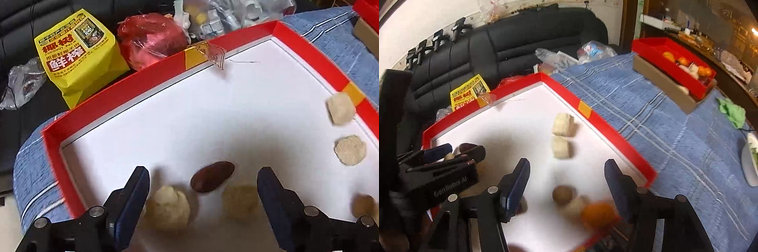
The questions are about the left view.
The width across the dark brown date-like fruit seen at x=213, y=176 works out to 1.7 centimeters.
